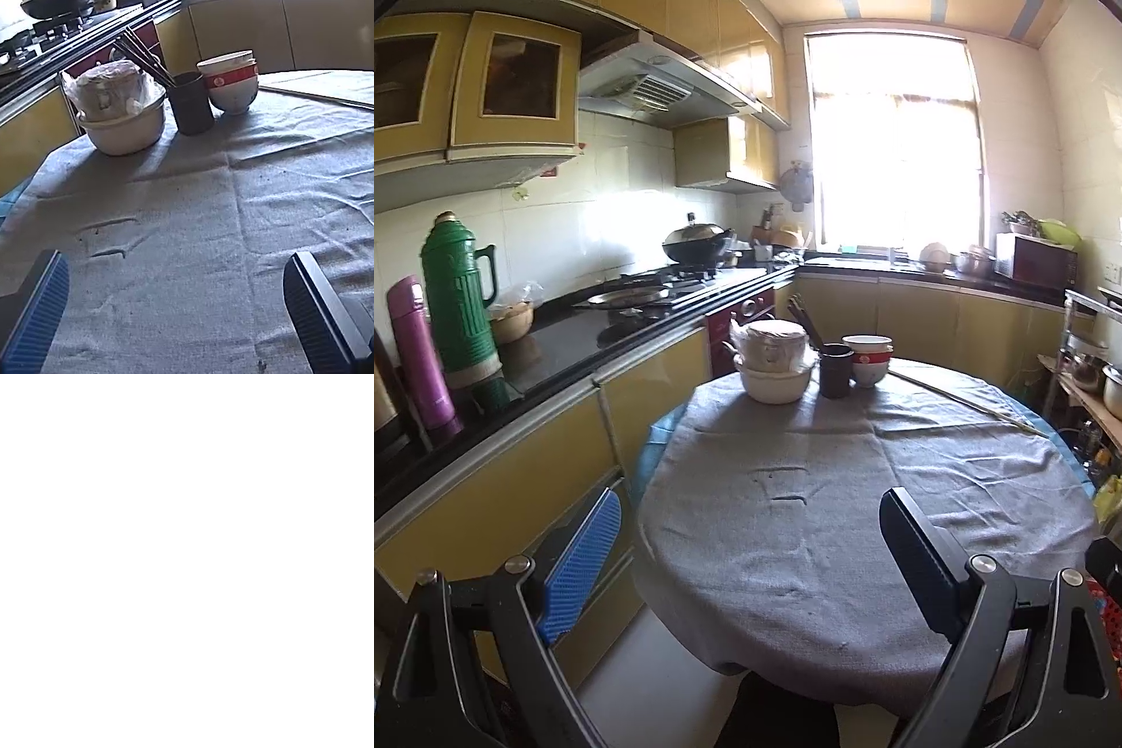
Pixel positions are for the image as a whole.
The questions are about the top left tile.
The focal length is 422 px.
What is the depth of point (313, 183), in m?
0.567
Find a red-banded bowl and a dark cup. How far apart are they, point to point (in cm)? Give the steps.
Red-banded bowl: pixel (231, 82), depth ≈ 80.0 cm
Dark cup: pixel (191, 100), depth ≈ 80.7 cm
Difference across the image ≈ 8.5 cm
Depth difference = 80.7 − 80.0 = 0.7 cm
Straight-line distance = √(difference across the image² + depth difference²) = √(8.5² + 0.7²) = 8.5 cm
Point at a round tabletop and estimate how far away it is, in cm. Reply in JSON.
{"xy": [303, 208], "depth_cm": 52.4}
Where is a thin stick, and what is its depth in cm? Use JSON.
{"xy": [361, 104], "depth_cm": 73.5}
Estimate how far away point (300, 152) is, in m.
0.651
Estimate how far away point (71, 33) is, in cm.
130.5
